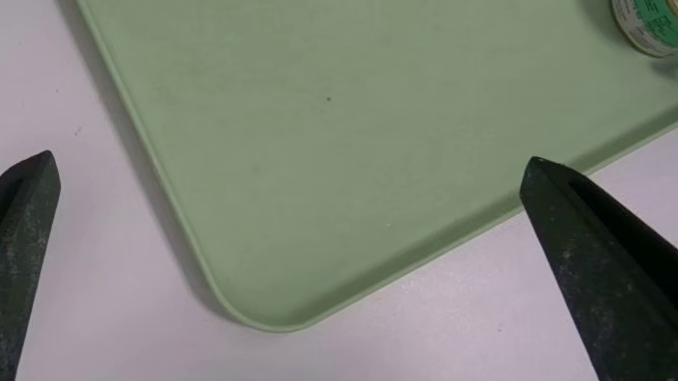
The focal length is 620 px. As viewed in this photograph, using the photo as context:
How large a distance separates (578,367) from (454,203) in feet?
0.345

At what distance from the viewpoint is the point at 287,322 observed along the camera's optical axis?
27.8 centimetres

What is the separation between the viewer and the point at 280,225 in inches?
11.04

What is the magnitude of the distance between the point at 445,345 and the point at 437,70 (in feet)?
0.435

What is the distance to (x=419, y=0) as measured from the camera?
0.315 metres

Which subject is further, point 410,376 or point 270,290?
point 410,376

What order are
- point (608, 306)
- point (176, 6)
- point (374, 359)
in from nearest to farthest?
point (608, 306) → point (176, 6) → point (374, 359)

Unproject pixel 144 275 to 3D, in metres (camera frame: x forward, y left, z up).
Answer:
(0.259, 0.084, -0.037)

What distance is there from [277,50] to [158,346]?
14.3cm

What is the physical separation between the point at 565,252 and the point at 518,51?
0.237 metres

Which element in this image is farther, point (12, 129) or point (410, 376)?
point (410, 376)

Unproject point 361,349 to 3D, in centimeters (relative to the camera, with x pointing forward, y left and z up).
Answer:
(29.1, -0.9, -7.3)

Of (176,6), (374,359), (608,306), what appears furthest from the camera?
(374,359)

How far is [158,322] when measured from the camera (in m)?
0.260

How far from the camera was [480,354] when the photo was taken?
313 millimetres

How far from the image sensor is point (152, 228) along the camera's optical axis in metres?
0.262

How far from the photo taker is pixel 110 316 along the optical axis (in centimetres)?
25.3

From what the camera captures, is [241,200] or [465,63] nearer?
[241,200]

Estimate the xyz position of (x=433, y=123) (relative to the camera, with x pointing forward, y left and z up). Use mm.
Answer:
(312, -44, 32)

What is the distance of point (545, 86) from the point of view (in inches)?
13.21

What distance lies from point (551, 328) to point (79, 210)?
234 millimetres

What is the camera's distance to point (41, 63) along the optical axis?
9.91 inches

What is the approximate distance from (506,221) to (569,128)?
6.0 cm
